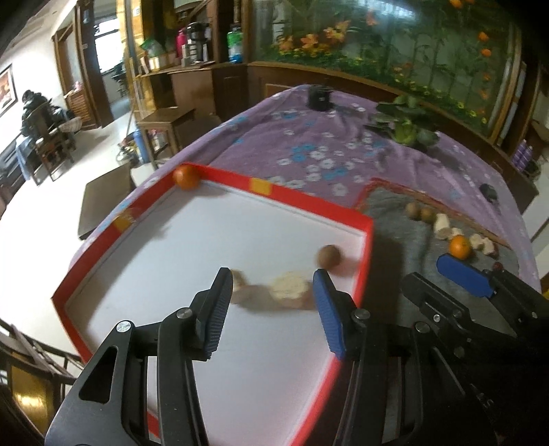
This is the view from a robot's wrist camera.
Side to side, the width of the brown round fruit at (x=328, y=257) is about 2.4 centimetres.
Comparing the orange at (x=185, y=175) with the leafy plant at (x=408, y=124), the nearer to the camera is the orange.
